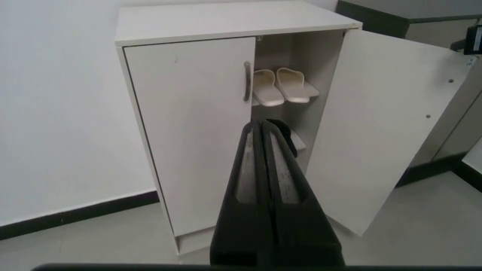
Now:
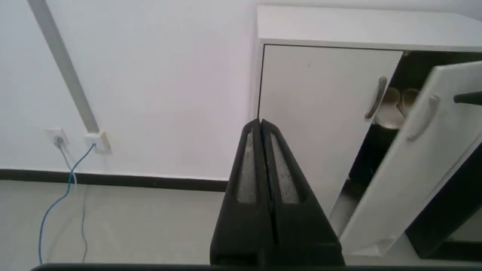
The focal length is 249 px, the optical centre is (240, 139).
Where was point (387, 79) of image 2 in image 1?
[250, 63]
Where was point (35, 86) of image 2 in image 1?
out of view
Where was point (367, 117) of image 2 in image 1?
[245, 100]
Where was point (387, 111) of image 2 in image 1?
[266, 91]
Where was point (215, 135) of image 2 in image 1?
[119, 149]
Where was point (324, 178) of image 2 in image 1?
[228, 165]
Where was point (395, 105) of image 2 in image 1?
[272, 84]
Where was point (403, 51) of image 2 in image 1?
[256, 37]
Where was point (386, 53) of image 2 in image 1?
[241, 40]
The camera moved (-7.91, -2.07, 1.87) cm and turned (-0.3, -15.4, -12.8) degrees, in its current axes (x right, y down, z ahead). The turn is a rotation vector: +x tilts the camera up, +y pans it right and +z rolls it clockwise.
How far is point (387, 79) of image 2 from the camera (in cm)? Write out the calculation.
Match in image 1: (250, 63)
Lens distortion: small
Corrected for the turn = (250, 63) rotated by (0.3, 15.4, 12.8) degrees = (337, 69)
Shift in x = 337 - 387 = -50 px
Pixels from centre = 337 - 240 = 97 px
Depth = (focal length × move right - pixels from centre × move ahead) / shift = (249 × (-7.91) - 97 × 1.87) / (-50) = (-1969.59 - 181.39) / (-50) = -2150.98 / (-50) = 43.0 cm
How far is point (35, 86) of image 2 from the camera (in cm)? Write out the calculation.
Match in image 1: out of view, so can't triangulate
Depth by eye ≈ 76.5 cm
